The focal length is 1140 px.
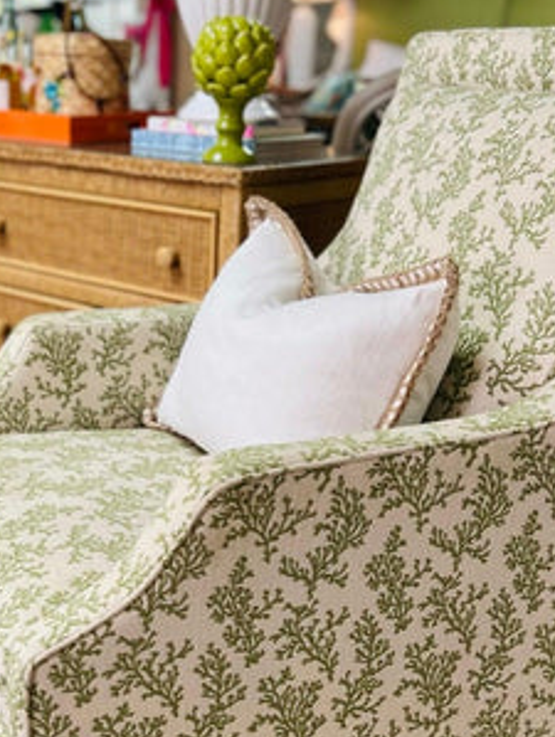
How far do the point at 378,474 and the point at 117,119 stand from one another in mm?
1470

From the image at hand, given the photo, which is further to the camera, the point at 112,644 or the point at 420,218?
the point at 420,218

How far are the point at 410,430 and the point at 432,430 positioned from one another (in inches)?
0.9

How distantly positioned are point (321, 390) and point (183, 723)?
1.39 ft

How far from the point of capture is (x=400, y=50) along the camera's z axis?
6949 mm

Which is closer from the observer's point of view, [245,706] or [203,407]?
[245,706]

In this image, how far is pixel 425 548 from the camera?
121cm

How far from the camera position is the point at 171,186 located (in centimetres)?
209

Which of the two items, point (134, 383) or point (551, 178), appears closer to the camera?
point (551, 178)

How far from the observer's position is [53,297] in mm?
2365

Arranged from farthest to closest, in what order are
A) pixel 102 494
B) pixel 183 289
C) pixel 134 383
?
pixel 183 289 → pixel 134 383 → pixel 102 494

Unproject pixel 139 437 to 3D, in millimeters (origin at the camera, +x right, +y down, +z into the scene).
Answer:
(-206, 103, 1684)

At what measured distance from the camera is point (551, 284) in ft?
4.65

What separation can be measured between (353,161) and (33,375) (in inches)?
32.6

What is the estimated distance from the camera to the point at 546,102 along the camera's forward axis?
154cm

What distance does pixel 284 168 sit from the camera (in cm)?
207

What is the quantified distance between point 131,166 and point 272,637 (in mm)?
1195

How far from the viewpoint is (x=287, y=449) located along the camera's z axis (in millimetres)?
1125

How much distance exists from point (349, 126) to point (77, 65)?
2.20 meters

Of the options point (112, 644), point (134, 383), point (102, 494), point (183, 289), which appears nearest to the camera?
point (112, 644)

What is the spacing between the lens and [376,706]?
4.13ft

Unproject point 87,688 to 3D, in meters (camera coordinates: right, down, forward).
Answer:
(-0.19, 0.32, 1.09)

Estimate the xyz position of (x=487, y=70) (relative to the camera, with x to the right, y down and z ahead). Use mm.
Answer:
(301, -428, 1745)
